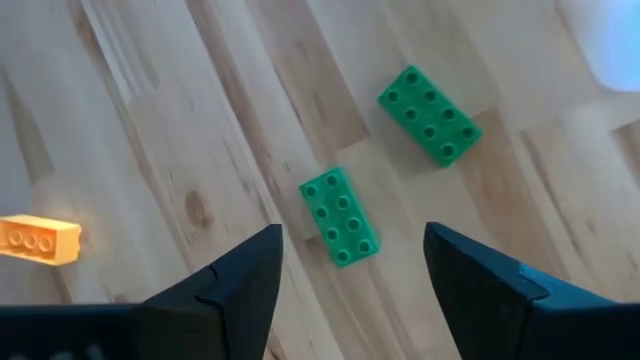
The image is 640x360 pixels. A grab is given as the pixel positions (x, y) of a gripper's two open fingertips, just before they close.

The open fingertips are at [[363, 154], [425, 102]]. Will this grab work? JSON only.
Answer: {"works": false, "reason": "finger_hits_object"}

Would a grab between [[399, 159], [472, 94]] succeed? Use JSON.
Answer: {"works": true}

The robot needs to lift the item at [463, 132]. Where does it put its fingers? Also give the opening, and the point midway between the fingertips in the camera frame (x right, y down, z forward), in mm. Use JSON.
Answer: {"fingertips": [[396, 147], [456, 90]], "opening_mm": 54, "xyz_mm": [67, -41, 219]}

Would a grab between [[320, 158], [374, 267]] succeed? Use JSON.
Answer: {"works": true}

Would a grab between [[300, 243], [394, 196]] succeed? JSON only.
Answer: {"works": true}

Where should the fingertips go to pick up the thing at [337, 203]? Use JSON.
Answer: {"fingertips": [[309, 230], [376, 198]]}

